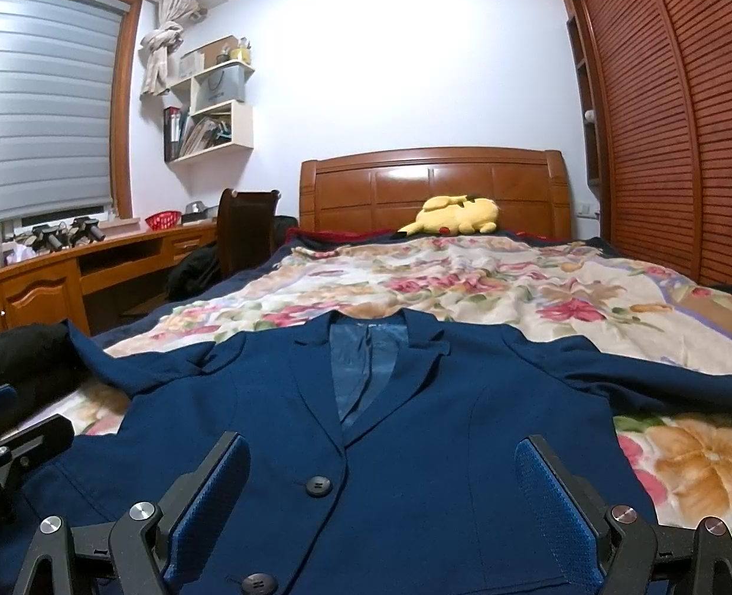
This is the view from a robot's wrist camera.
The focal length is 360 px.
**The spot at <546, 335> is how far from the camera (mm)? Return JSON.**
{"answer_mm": 482}

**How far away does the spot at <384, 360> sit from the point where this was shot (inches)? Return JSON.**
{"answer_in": 17.5}

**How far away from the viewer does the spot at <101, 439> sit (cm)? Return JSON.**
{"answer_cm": 26.4}

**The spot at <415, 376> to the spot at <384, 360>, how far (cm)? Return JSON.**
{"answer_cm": 6.8}

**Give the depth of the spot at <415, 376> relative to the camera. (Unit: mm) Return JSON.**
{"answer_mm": 383}

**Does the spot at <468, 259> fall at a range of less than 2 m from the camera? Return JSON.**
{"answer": true}

